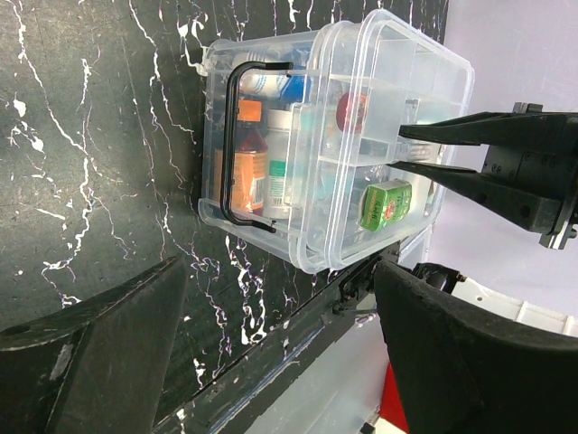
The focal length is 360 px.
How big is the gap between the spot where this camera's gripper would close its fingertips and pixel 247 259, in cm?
23.5

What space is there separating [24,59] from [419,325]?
0.786 ft

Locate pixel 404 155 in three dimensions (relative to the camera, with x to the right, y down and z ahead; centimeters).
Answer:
(9.7, -5.1, 28.3)

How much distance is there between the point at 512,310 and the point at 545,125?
1.191 ft

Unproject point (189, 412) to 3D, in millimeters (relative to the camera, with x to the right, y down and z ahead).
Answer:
(-100, 206, 375)

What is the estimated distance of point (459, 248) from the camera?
0.81 metres

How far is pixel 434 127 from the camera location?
0.834 feet

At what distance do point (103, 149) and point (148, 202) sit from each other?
2.07 inches

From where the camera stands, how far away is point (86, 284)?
0.839ft

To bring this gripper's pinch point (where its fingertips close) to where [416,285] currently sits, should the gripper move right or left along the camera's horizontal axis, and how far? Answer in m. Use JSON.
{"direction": "right", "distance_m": 0.043}

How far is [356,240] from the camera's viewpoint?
0.28 m

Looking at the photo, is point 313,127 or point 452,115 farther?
point 452,115

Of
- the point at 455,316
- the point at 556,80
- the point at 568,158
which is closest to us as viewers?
the point at 455,316

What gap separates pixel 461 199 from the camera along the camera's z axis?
2.516ft

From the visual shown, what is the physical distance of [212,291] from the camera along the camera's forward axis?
35.4cm

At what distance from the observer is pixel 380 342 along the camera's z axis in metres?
0.79

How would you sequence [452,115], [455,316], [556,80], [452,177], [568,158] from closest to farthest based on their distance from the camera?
1. [455,316]
2. [568,158]
3. [452,177]
4. [452,115]
5. [556,80]

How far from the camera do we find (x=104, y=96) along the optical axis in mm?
232

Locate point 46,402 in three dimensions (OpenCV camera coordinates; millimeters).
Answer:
(-43, 33, 63)

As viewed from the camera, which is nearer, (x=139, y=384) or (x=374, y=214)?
(x=139, y=384)

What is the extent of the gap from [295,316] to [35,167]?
36.0 centimetres

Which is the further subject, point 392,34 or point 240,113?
point 240,113

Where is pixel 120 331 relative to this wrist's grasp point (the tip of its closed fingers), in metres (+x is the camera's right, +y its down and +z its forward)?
(-0.040, 0.010, -0.060)

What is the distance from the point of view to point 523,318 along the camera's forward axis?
0.47 meters

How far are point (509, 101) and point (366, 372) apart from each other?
605mm

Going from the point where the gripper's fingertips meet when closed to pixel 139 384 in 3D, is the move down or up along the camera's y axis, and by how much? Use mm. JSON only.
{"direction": "down", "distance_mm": 29}

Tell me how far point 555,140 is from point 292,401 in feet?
1.63
